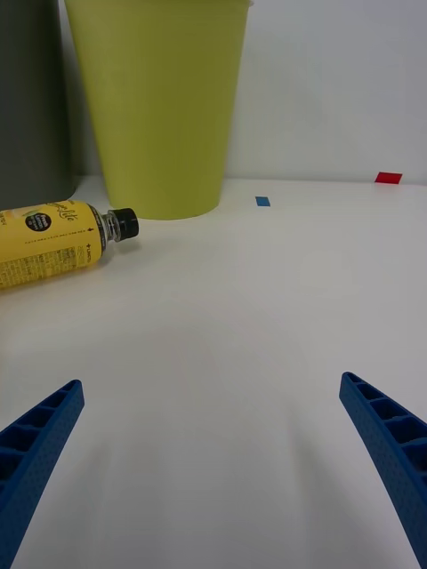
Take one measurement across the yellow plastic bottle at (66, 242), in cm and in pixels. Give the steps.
Actual size ≈ 6.3 cm
Edges: (60, 202), (71, 271)
Size in the image = √((71 - 60)² + (271 - 202)²) = 70 px
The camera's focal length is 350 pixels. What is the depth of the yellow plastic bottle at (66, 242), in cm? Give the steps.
Distance from the camera = focal length × actual size / size in the image = 350 × 6.3 / 70 = 31.5 cm
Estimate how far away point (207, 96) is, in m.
0.37
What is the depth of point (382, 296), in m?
0.33
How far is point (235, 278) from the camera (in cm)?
33.9
